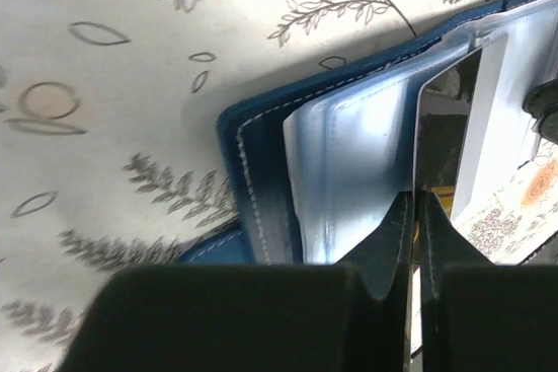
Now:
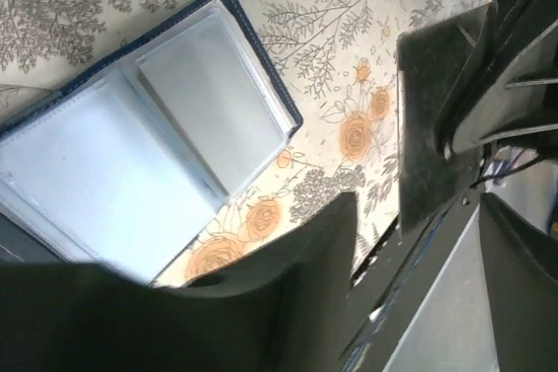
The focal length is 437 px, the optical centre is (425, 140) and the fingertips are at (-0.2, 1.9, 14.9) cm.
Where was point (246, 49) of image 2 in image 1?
[554, 61]
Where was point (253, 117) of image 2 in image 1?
[515, 138]
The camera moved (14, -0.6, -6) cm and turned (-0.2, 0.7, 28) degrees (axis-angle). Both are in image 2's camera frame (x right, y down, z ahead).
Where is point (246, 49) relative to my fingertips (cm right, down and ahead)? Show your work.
Match in image 1: (554, 61)
Lens distortion: small
Corrected for the turn = (554, 61) rotated by (0.2, -0.7, -28) degrees = (496, 10)
Disparity in x = 496 - 246 = 250 px
Pixels from centre = 496 - 425 = 71 px
Depth = (focal length · move right - pixels from centre · move ahead) / disparity = (437 · 14 - 71 · (-6)) / 250 = (6118 - (-426)) / 250 = 6544 / 250 = 26.2 cm
Right of the camera = (x - centre x) · depth / focal length = (246 - 425) · 26.2 / 437 = -10.7 cm
Down from the camera = (y - centre y) · depth / focal length = (49 - 140) · 26.2 / 437 = -5.5 cm
From the fingertips = (right, down, depth) - fingertips = (-10.7, -5.5, 26.2) - (-0.2, 1.9, 14.9) = (-10.5, -7.4, 11.3) cm
Would the fingertips close on that exact spot? no
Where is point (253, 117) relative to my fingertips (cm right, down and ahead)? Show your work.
Match in image 1: (515, 138)
Lens distortion: small
Corrected for the turn = (515, 138) rotated by (0.2, -0.7, -28) degrees = (498, 96)
Disparity in x = 498 - 253 = 245 px
Pixels from centre = 498 - 425 = 73 px
Depth = (focal length · move right - pixels from centre · move ahead) / disparity = (437 · 14 - 73 · (-6)) / 245 = (6118 - (-438)) / 245 = 6556 / 245 = 26.8 cm
Right of the camera = (x - centre x) · depth / focal length = (253 - 425) · 26.8 / 437 = -10.5 cm
Down from the camera = (y - centre y) · depth / focal length = (117 - 140) · 26.8 / 437 = -1.4 cm
From the fingertips = (right, down, depth) - fingertips = (-10.5, -1.4, 26.8) - (-0.2, 1.9, 14.9) = (-10.3, -3.3, 11.9) cm
Would the fingertips close on that exact spot? no
